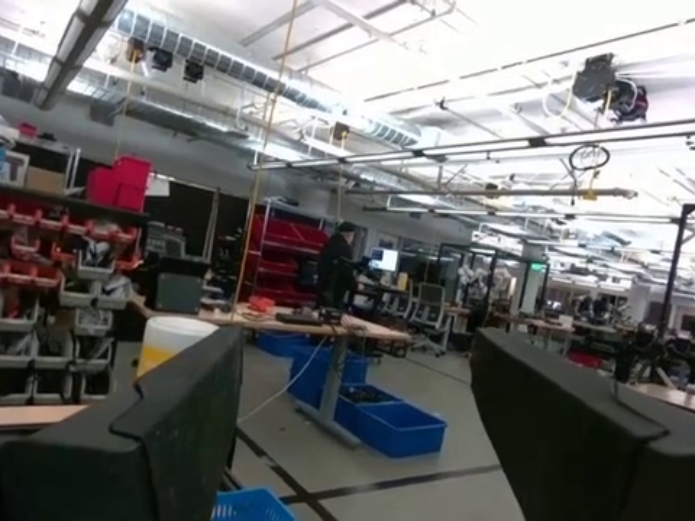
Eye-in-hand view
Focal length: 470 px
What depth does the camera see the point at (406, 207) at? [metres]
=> about 5.47 metres
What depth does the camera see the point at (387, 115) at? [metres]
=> about 4.78 metres
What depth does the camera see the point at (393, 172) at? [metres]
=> about 5.35 metres
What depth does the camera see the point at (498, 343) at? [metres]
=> about 0.09 metres
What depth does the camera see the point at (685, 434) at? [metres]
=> about 0.06 metres
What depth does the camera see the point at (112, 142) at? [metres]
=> about 4.69 metres
